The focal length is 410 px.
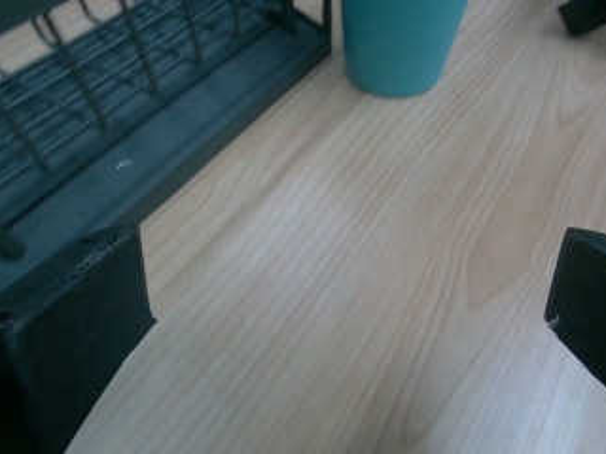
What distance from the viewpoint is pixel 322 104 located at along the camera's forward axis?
0.24 m

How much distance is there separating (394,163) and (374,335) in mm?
93

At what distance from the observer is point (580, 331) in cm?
7.9

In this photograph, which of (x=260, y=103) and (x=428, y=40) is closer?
(x=428, y=40)

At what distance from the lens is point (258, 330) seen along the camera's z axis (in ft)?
0.53

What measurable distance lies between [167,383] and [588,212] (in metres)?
0.20

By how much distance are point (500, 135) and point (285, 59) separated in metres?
0.13

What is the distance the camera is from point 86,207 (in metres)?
0.18

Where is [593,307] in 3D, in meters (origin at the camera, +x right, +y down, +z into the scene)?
(0.054, 0.015, 0.075)

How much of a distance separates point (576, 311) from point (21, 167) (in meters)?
0.19

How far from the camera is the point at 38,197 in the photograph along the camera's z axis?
0.17 metres

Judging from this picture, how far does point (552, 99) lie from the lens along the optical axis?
233 millimetres

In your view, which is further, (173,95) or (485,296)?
(173,95)

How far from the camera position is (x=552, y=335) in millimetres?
154

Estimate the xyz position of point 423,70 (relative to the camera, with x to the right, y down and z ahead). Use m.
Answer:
(0.066, -0.086, 0.226)

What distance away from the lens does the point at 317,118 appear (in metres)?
0.23

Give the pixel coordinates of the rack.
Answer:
[50, 114]
